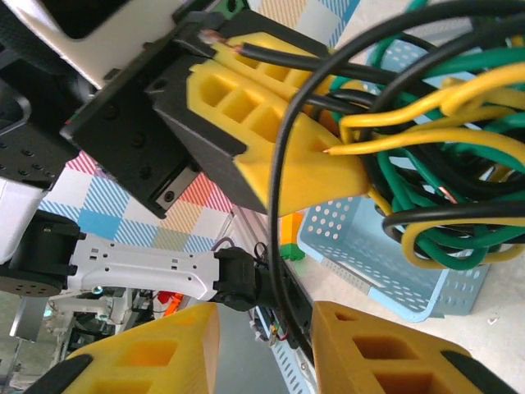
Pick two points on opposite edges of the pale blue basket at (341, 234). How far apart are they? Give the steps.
Actual size ≈ 21.4 cm
Edges: (307, 214), (471, 306)
Size in the image = √((471 - 307)² + (306 - 214)²) = 188 px
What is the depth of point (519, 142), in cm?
6.1
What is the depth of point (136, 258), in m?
0.438
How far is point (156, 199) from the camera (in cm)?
14.8
